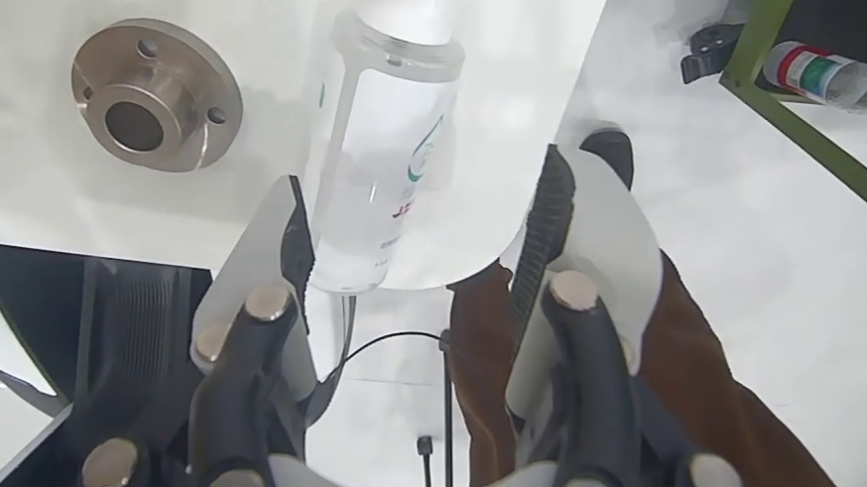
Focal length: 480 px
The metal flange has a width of 4.8 centimetres.
